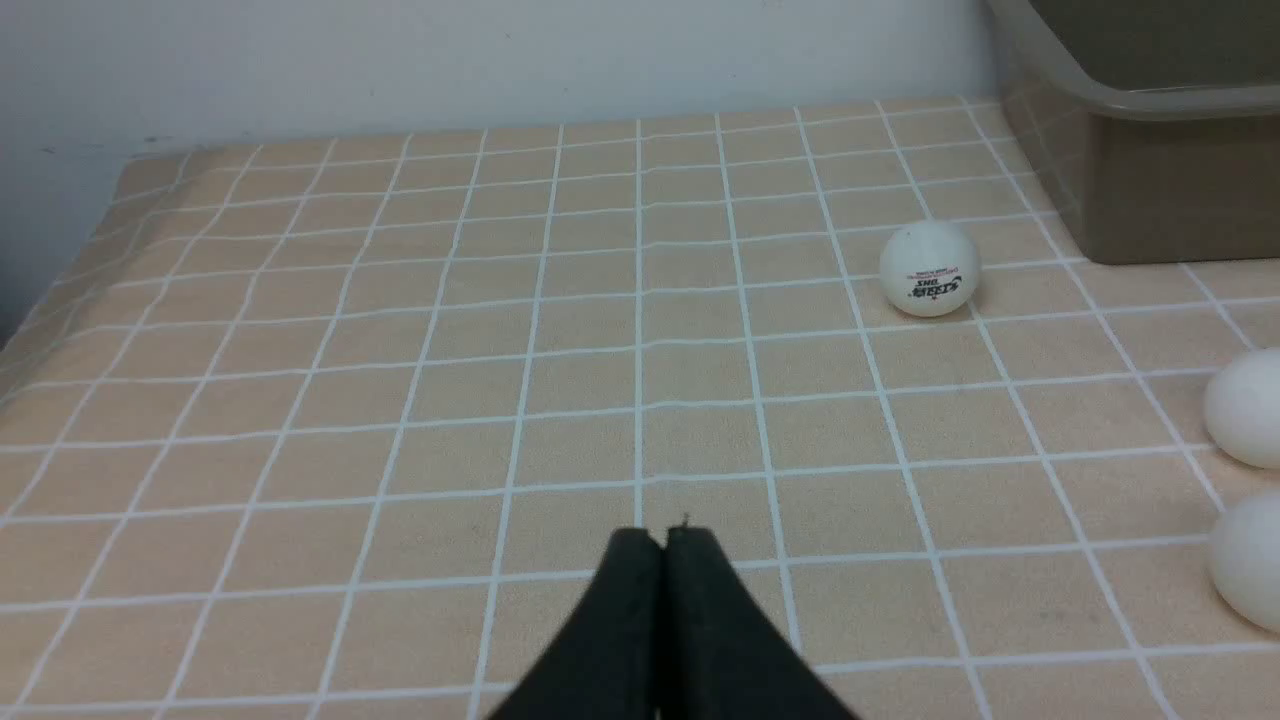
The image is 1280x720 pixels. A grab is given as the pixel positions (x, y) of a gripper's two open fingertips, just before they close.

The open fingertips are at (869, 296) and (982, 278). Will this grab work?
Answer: Yes

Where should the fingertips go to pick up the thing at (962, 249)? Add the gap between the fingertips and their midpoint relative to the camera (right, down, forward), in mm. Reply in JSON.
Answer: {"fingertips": [[850, 300], [1010, 288]], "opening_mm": 66, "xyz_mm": [120, -33, 380]}

